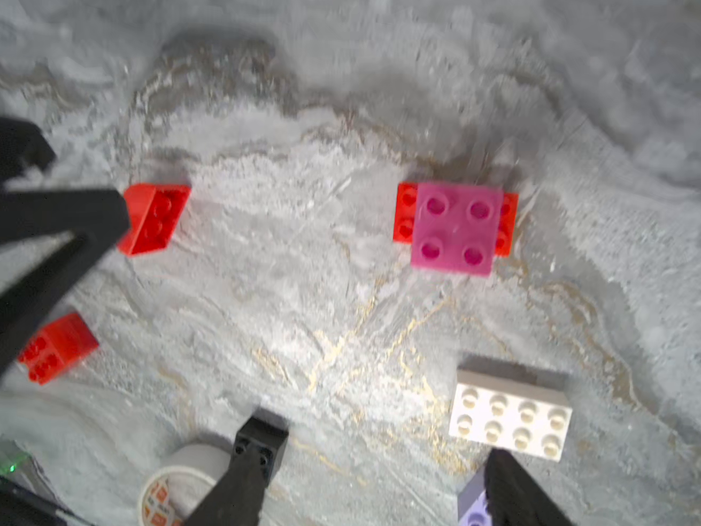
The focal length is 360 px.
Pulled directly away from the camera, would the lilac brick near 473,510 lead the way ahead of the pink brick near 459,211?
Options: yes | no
yes
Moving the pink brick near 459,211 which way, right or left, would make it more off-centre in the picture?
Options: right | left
right
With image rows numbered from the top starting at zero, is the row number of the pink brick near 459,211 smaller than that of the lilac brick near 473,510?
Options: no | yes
yes
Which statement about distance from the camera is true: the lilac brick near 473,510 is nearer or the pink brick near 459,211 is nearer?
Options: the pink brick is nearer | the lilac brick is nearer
the pink brick is nearer
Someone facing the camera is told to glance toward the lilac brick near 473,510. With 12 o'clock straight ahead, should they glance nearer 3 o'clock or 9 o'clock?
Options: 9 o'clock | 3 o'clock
9 o'clock
